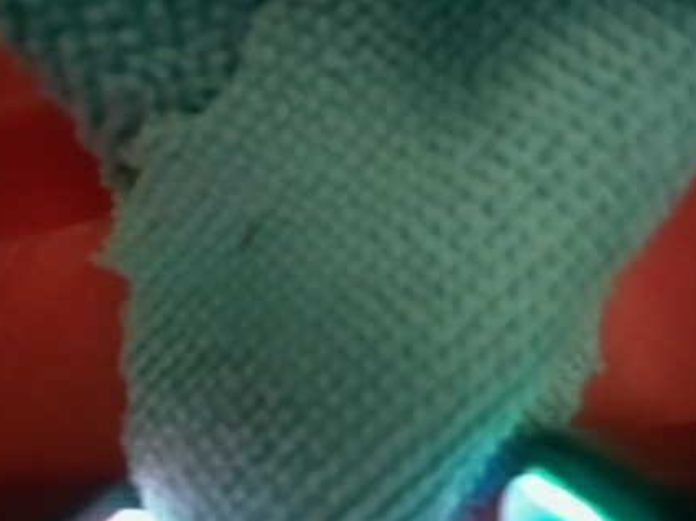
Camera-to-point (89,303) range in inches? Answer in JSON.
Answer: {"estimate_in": 3}
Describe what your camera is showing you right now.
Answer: A green, woven-looking material with a bumpy texture and ragged edges fills most of the view, very close to the camera. Red surfaces show on the left and right sides. Along the bottom there are bright highlights, including a glowing teal one toward the right.
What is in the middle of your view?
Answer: It is a piece of green, woven-looking material with a bumpy texture, like a cloth.
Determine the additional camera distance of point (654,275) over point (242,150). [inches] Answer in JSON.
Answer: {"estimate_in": 1}
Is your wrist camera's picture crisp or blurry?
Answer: Blurry and rather dim.
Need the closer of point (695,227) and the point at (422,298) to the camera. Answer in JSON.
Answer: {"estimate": "point at (422,298)"}
